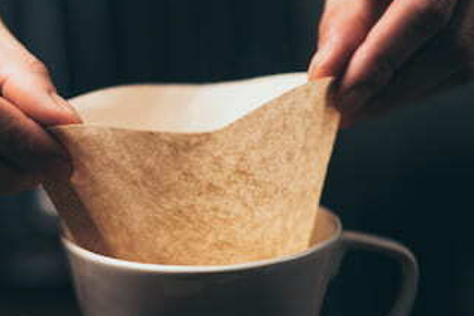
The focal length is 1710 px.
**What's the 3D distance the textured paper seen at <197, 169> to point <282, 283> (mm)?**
Approx. 57 mm

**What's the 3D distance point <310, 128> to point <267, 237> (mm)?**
Approx. 48 mm

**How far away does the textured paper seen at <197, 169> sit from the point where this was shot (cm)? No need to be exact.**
Approx. 68 cm

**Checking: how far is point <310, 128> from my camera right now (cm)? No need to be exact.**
Approx. 70 cm

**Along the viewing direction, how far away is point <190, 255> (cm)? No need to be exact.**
Approx. 70 cm

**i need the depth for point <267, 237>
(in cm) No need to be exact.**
Approx. 70 cm

